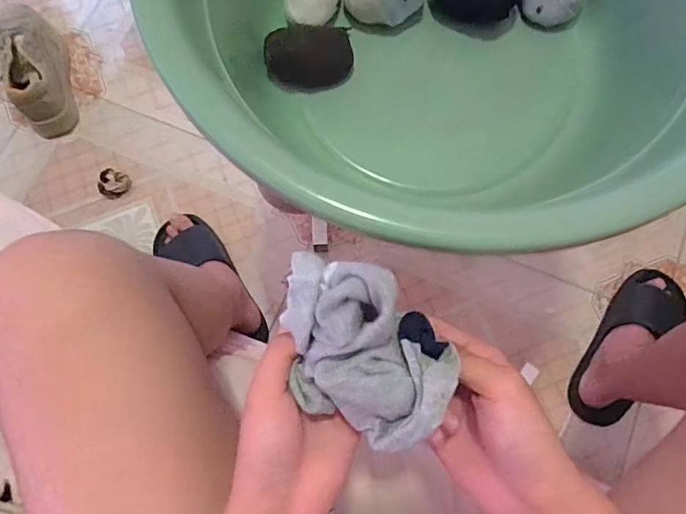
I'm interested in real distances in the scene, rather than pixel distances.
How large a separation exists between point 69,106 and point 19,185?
7.33 inches

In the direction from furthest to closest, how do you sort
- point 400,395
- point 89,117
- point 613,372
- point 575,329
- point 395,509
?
1. point 89,117
2. point 575,329
3. point 613,372
4. point 395,509
5. point 400,395

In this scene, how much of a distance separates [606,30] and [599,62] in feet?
0.10

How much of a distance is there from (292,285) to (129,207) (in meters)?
0.73

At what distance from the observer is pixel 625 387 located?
0.68m

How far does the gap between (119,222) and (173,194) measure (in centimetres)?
10.7

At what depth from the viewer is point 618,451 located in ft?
2.50

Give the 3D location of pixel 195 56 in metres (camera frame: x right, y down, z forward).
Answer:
(-0.096, -0.130, 0.322)

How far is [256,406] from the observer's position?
11.14 inches

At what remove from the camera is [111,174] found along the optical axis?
89.7 centimetres

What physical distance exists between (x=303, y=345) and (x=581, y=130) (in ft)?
1.18

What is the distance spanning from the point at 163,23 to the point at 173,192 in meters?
0.63

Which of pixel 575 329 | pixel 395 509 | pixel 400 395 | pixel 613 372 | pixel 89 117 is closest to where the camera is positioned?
pixel 400 395

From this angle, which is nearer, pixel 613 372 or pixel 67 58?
pixel 613 372

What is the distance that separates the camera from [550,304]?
0.87m

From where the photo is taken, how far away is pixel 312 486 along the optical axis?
11.55 inches

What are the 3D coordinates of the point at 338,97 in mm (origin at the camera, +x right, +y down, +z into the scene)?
(-4, -163, 505)

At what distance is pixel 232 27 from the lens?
0.46 metres

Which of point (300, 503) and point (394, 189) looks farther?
point (394, 189)

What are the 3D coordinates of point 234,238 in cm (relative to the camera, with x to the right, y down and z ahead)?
(-19.7, -3.4, 90.8)

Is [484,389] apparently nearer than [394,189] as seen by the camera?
Yes

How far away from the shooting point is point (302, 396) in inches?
11.60

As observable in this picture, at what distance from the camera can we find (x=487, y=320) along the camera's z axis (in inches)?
34.82
